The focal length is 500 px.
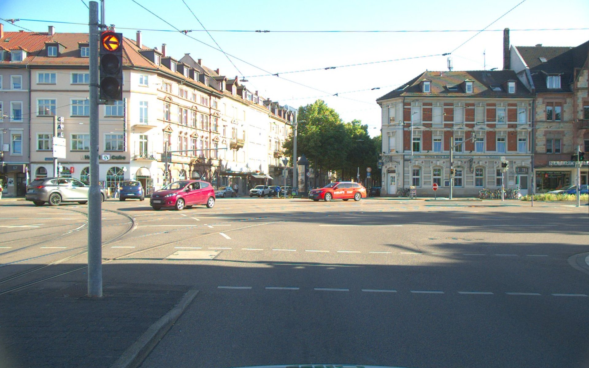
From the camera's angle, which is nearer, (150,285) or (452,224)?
(150,285)

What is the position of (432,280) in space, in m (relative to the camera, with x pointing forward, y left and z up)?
(7.81, -2.09, -1.49)

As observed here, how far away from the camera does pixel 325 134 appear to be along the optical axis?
6919cm

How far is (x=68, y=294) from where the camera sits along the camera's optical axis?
626 centimetres

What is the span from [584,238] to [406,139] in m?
44.8

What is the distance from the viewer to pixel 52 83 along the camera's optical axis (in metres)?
57.2

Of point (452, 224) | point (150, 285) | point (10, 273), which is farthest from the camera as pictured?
point (452, 224)

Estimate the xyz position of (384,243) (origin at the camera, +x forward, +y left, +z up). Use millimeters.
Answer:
(12163, -2097, -1468)

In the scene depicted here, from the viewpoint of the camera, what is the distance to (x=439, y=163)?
5789cm

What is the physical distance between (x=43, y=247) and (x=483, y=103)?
55716mm

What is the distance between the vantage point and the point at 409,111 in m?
57.9

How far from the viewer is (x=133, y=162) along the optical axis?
187 ft

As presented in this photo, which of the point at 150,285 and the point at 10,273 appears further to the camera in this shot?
the point at 10,273

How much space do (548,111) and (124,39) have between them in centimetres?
6717

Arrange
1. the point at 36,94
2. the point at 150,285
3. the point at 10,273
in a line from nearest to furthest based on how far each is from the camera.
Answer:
the point at 150,285, the point at 10,273, the point at 36,94

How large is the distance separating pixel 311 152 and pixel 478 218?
165 ft

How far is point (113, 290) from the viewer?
6501 millimetres

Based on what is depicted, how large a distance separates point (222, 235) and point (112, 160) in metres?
48.3

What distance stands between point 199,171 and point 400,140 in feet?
93.8

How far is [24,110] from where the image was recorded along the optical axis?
56.9 meters

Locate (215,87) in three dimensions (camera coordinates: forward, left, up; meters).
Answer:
(76.68, 13.03, 13.85)

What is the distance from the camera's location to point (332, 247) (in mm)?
11264

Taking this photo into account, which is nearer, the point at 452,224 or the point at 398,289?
the point at 398,289
